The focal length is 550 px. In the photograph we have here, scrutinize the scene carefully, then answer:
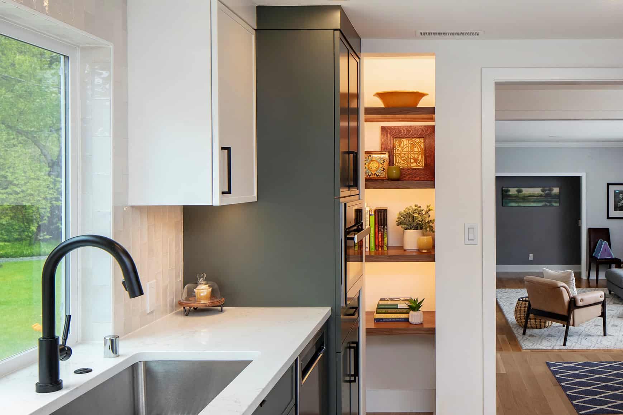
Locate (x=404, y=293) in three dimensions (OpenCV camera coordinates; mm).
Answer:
(630, 585, 3711)

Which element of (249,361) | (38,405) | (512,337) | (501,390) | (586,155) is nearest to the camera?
(38,405)

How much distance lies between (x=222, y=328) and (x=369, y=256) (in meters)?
1.45

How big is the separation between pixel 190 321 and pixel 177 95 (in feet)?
2.88

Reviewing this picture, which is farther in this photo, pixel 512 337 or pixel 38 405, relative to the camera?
pixel 512 337

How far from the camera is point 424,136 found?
140 inches

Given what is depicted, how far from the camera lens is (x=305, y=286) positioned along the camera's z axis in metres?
2.44

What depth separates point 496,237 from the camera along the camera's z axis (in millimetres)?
11508

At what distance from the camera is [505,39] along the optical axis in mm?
3045

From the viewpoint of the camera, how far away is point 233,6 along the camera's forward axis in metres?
2.07

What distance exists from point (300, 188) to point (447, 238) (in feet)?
3.59

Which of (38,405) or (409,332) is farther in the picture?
(409,332)

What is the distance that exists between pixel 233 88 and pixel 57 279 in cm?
93

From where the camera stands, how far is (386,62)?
3.72m

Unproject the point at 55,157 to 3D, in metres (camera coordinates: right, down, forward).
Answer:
(-0.82, -0.16, 1.76)

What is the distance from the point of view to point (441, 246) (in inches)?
122

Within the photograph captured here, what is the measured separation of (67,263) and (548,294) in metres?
5.53

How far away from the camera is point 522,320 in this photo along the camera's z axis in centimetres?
673

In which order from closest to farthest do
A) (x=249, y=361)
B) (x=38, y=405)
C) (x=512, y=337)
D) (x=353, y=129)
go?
(x=38, y=405)
(x=249, y=361)
(x=353, y=129)
(x=512, y=337)

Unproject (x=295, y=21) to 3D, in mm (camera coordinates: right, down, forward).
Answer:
(-70, -820, 2402)

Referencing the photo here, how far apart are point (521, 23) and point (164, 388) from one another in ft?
7.67

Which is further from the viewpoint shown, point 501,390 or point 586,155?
point 586,155

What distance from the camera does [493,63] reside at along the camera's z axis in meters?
3.07
